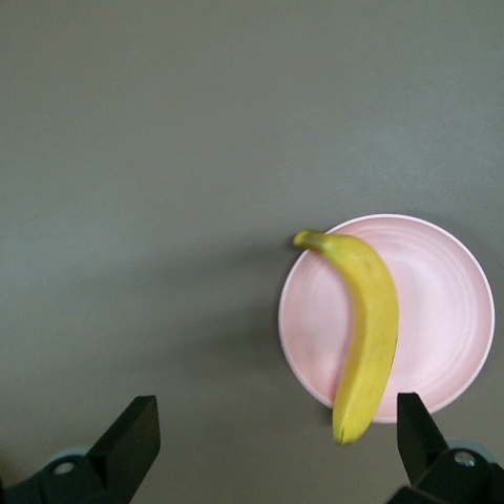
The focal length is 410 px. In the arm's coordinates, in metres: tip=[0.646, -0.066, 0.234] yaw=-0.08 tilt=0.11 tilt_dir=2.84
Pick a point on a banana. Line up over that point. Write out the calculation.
Banana: pixel (361, 268)
Where the gripper would land: (317, 293)
Gap right in the image: about 0.041 m
Gap up in the image: about 0.029 m
Image right, in the arm's axes = (cos(yaw), sin(yaw)) = (cos(-0.08), sin(-0.08)) = (0.997, -0.080)
Image up, in the arm's axes = (-sin(yaw), cos(yaw)) = (0.080, 0.997)
Move = gap right * image right + gap up * image up = 0.041 * (0.997, -0.080) + 0.029 * (0.080, 0.997) = (0.043, 0.026) m
Target = tip + move = (0.646, -0.066) + (0.043, 0.026) = (0.689, -0.040) m
Distance to move = sqrt(0.043^2 + 0.026^2) = 0.050 m
Already lined up (within 0.02 m)? 0.050 >= 0.02, so no
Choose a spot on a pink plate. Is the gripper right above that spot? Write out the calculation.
Pink plate: pixel (445, 301)
Where the gripper would land: (317, 293)
Gap right in the image: about 0.122 m
Gap up in the image: about -0.008 m
Image right, in the arm's axes = (cos(yaw), sin(yaw)) = (cos(-0.08), sin(-0.08)) = (0.997, -0.080)
Image up, in the arm's axes = (-sin(yaw), cos(yaw)) = (0.080, 0.997)
Move = gap right * image right + gap up * image up = 0.122 * (0.997, -0.080) + (-0.008) * (0.080, 0.997) = (0.121, -0.018) m
Target = tip + move = (0.646, -0.066) + (0.121, -0.018) = (0.767, -0.084) m
Distance to move = sqrt(0.121^2 + (-0.018)^2) = 0.122 m
Lined up (within 0.02 m)? 0.122 >= 0.02, so no
